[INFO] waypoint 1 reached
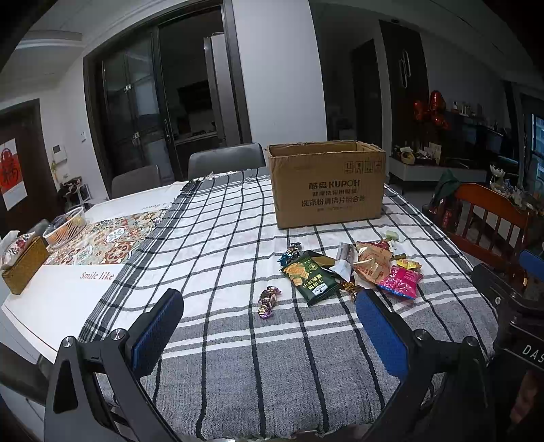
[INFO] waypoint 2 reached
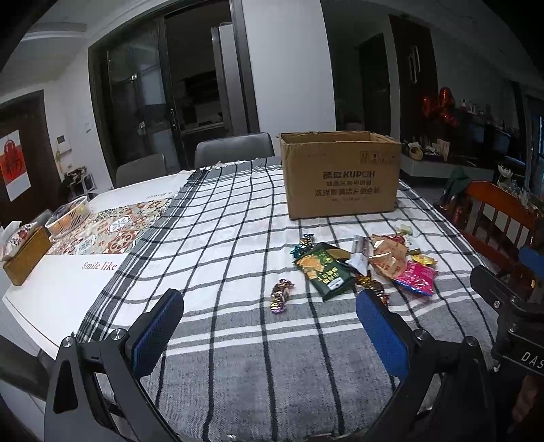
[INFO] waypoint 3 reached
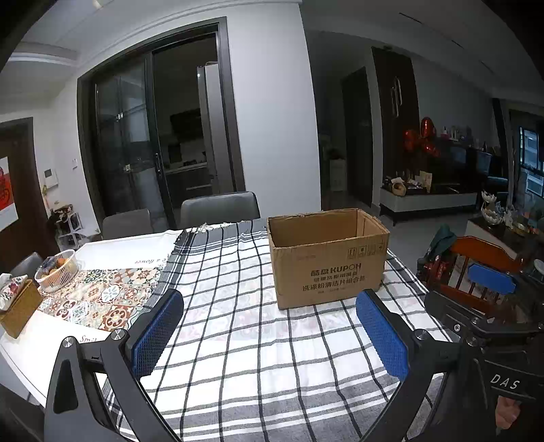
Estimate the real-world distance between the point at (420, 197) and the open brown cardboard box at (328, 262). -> About 2.480 m.
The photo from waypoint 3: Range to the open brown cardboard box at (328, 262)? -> About 0.368 m.
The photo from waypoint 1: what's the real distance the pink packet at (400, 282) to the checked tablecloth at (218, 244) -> About 0.336 m.
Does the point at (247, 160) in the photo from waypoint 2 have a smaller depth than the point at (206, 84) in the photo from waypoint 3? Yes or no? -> Yes.
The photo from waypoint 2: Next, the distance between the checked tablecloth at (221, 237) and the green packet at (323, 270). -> About 0.209 m.
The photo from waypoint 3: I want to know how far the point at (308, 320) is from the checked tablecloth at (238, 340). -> About 0.142 m.
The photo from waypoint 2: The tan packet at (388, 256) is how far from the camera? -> About 0.250 m.
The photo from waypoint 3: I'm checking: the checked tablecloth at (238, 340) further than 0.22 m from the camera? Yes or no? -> Yes.
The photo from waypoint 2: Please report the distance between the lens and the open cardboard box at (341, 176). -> About 0.357 m.
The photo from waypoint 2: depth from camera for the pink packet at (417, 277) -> About 0.220 m.
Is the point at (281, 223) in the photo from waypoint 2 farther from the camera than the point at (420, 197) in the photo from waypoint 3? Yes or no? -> No.
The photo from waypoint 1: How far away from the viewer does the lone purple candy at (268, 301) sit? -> About 0.263 m.
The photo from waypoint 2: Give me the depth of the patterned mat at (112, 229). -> About 0.504 m.
